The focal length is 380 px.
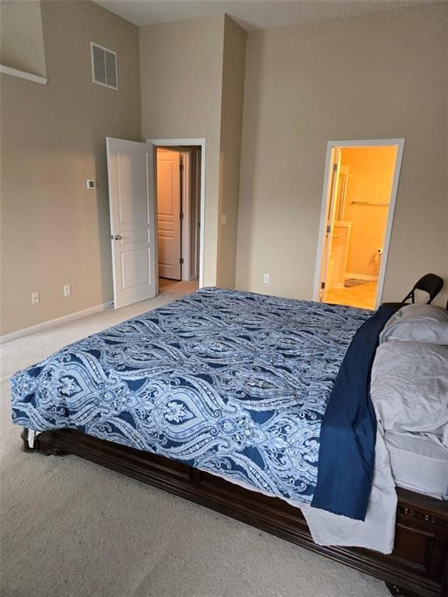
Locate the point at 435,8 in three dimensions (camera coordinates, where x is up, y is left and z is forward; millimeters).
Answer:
(2774, -2016, 3584)

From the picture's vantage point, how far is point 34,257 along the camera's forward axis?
368 centimetres

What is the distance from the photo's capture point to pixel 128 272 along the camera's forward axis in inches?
185

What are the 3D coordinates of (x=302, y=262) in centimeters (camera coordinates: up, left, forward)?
(46, -98, 473)

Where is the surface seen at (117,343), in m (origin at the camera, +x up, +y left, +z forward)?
(-0.25, 0.59, 2.07)

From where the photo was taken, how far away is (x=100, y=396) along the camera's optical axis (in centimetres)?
177

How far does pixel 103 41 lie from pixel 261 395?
13.8ft

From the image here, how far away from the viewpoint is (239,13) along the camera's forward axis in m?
3.93

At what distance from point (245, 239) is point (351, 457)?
3900mm

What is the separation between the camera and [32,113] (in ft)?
11.2

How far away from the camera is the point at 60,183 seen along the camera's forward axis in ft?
12.5

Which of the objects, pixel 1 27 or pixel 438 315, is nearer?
pixel 438 315

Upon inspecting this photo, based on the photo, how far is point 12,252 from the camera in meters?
3.46

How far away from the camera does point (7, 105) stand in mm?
3209

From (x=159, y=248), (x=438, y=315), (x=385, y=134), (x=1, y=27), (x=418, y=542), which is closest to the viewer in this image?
(x=418, y=542)

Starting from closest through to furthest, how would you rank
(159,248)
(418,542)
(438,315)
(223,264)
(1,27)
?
1. (418,542)
2. (438,315)
3. (1,27)
4. (223,264)
5. (159,248)

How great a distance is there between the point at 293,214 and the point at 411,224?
132 centimetres

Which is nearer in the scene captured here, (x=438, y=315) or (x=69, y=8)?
(x=438, y=315)

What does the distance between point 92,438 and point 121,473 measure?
237 millimetres

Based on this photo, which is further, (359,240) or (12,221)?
(359,240)

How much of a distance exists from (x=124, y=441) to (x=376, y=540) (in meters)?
1.13

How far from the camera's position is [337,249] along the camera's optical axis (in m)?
6.06

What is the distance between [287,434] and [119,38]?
4.60 metres
